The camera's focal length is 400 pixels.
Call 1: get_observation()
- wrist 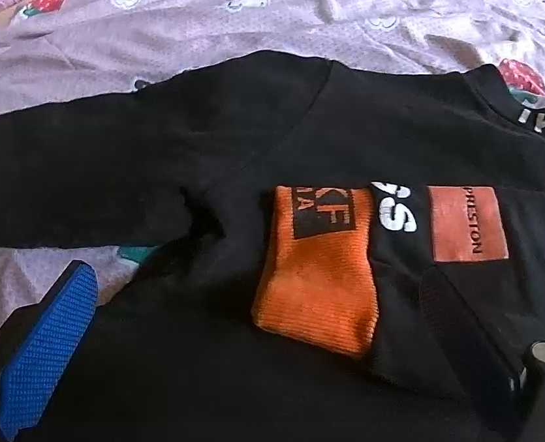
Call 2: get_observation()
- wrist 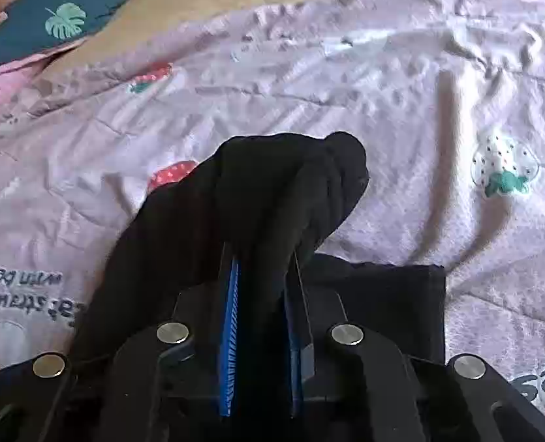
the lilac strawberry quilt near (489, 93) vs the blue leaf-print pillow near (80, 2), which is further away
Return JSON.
{"result": "blue leaf-print pillow"}
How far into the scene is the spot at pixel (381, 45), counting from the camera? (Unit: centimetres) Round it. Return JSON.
{"result_cm": 41}
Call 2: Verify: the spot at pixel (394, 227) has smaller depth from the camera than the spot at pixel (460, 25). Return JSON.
{"result": true}
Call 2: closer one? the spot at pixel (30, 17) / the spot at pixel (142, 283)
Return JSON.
{"result": "spot at pixel (142, 283)"}
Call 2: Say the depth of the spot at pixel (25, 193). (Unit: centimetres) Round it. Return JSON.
{"result_cm": 45}
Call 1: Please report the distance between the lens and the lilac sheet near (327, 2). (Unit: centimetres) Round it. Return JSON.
{"result_cm": 37}
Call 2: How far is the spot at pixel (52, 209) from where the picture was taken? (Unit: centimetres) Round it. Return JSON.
{"result_cm": 41}
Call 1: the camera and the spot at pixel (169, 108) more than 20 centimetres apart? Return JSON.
{"result": true}
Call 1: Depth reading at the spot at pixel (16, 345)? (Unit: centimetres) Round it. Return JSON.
{"result_cm": 7}
